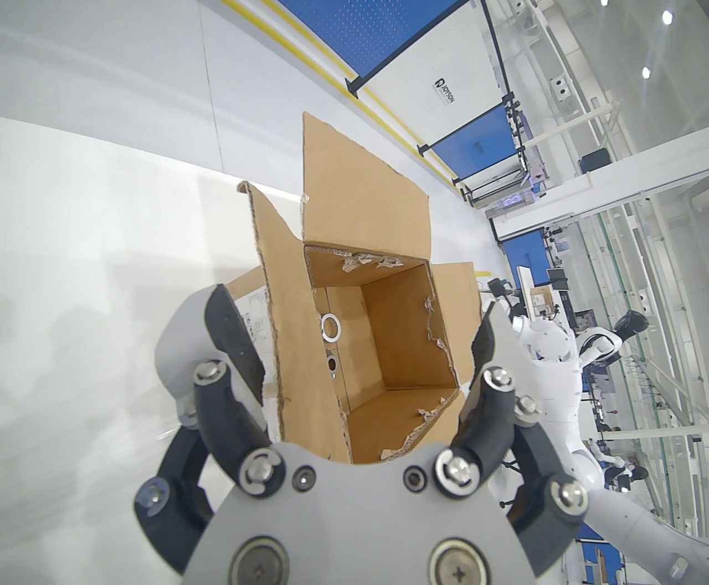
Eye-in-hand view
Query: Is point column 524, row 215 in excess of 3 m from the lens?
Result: yes
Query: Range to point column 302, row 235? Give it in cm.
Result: 23.8
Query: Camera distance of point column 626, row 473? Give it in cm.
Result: 311.6
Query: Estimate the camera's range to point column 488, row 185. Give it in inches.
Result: 166.8
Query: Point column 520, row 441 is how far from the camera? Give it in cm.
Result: 7.8
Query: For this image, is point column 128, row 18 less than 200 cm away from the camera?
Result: yes
